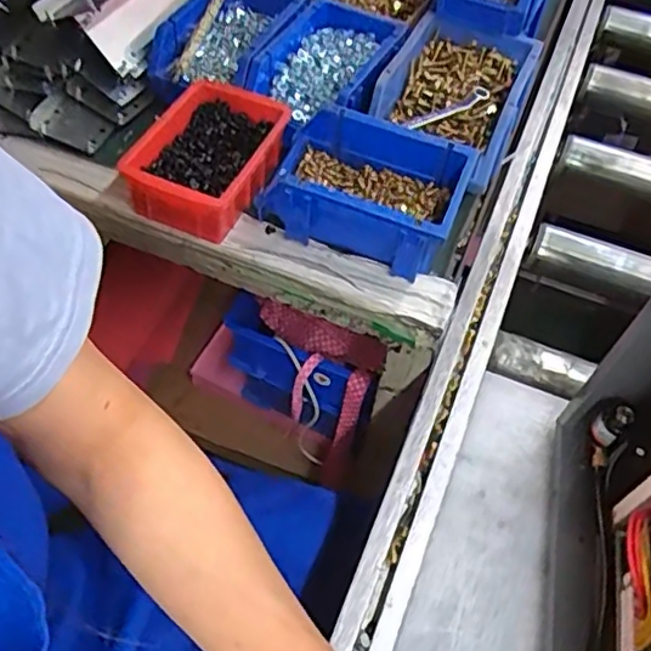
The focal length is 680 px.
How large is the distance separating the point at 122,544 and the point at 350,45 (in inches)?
20.20

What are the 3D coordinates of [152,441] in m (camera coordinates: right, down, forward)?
(-0.096, 0.064, 0.374)

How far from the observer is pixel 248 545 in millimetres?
368

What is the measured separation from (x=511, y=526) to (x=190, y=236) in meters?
0.345

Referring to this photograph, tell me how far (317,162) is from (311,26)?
178 millimetres

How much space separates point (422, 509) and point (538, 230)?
327 mm

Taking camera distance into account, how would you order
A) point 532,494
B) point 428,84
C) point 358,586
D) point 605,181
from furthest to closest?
1. point 605,181
2. point 428,84
3. point 532,494
4. point 358,586

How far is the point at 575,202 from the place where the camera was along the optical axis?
780 mm

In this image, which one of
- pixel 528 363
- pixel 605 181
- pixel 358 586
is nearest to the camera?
pixel 358 586

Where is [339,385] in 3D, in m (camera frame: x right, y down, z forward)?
(0.015, 0.066, 0.744)

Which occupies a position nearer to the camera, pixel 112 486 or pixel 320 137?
pixel 112 486

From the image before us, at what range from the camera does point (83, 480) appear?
0.379 m

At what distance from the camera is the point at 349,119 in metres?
0.575

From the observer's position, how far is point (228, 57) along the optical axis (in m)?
0.699

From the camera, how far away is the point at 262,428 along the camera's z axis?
2.909ft

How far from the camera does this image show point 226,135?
0.622 metres

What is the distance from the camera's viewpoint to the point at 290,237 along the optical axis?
58.8cm

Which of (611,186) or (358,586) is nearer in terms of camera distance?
(358,586)

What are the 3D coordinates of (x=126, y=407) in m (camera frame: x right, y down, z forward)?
(-0.110, 0.045, 0.376)

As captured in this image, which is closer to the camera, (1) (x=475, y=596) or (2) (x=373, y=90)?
(1) (x=475, y=596)

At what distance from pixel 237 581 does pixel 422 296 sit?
0.285 m

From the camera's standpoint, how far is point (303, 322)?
0.780 meters

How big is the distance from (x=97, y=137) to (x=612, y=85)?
60.4 centimetres
